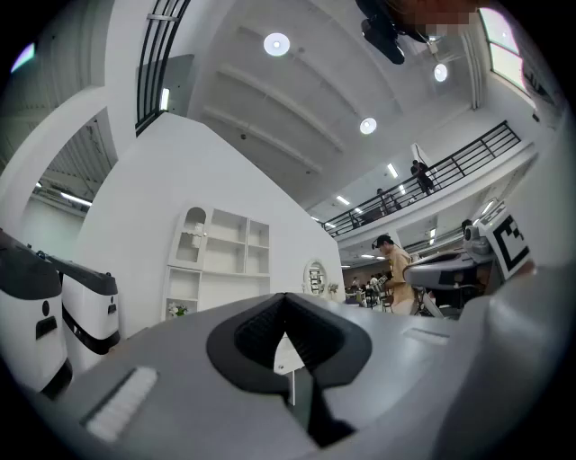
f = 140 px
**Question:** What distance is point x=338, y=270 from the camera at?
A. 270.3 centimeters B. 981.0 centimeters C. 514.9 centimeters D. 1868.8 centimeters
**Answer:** A

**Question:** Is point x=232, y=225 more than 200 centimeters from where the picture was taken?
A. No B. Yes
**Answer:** A

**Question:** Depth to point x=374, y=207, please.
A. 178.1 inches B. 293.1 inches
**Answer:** A

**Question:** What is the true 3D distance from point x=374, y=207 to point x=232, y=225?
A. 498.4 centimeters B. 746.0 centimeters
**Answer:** A

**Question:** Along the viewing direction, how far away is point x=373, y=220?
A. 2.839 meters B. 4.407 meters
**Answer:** B

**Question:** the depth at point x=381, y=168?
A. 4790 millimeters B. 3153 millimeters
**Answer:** A

